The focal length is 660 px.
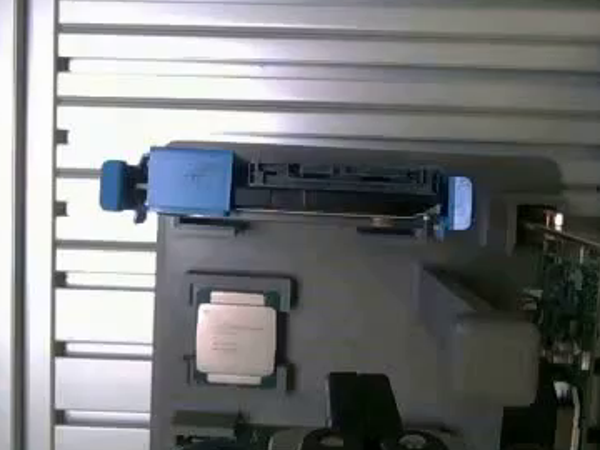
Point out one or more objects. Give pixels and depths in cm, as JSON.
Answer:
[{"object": "cpu", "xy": [237, 335], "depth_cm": 34.8}]

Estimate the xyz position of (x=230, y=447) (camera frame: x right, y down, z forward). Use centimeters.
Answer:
(-1.1, 3.7, 11.0)

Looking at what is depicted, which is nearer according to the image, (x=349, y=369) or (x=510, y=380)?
(x=510, y=380)

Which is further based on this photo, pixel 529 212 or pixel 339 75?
pixel 339 75

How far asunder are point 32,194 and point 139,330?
98 mm

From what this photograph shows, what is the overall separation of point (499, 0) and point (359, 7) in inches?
3.00

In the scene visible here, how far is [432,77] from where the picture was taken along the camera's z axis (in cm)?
35.7

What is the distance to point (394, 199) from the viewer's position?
20.7 centimetres

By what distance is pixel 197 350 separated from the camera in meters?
0.35

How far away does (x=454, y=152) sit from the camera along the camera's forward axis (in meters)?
0.36

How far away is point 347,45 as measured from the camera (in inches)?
14.06

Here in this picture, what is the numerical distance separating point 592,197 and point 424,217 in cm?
19.3

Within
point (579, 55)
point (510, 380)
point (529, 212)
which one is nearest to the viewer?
point (510, 380)

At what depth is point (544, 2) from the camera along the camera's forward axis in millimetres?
352

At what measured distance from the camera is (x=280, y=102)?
361 millimetres

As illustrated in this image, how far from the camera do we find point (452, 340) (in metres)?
0.23

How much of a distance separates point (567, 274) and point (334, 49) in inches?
6.61

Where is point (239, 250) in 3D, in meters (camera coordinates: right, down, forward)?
(-0.033, 0.014, 0.358)
